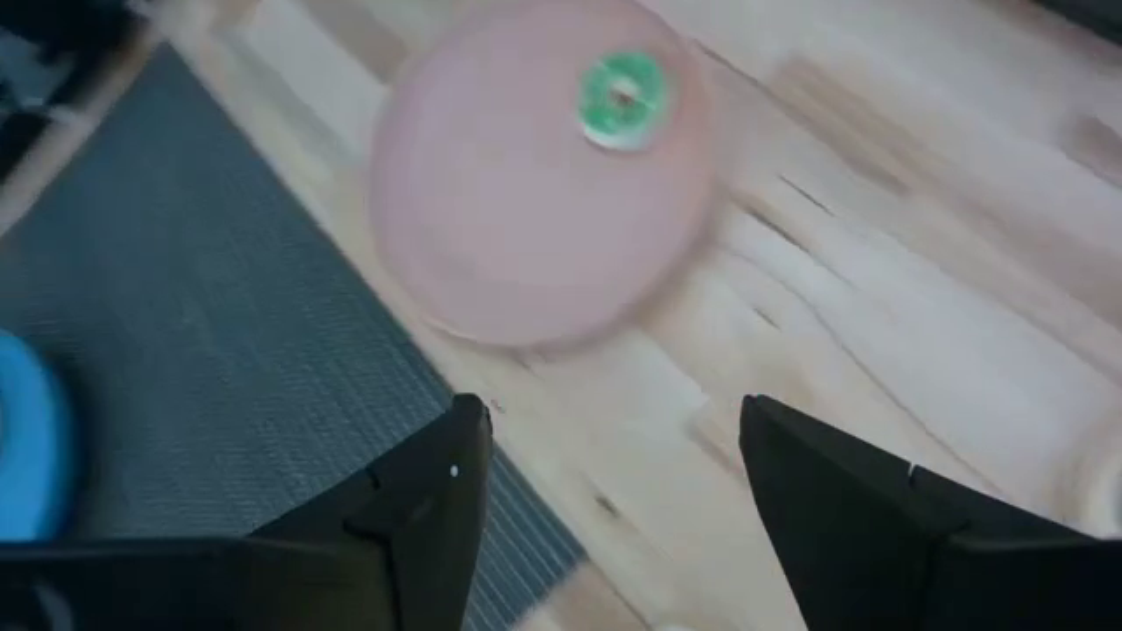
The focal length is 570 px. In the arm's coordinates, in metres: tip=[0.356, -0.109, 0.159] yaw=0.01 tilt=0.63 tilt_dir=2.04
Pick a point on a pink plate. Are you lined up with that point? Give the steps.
Pink plate: pixel (535, 226)
Where the gripper would land if it went straight down: (697, 427)
Offset right in the picture ~ -0.079 m
Offset up in the picture ~ 0.106 m
Picture right, in the arm's axes = (cos(yaw), sin(yaw)) = (cos(0.01), sin(0.01)) = (1.000, 0.010)
Picture up, in the arm's axes = (-sin(yaw), cos(yaw)) = (-0.010, 1.000)
Move = offset right * picture right + offset up * picture up = -0.079 * (1.000, 0.010) + 0.106 * (-0.010, 1.000) = (-0.080, 0.105) m
Goal = tip + move = (0.356, -0.109) + (-0.080, 0.105) = (0.276, -0.004) m
Length of the move = sqrt((-0.080)**2 + 0.105**2) = 0.132 m
Lined up (within 0.02 m)? 0.132 >= 0.02, so no
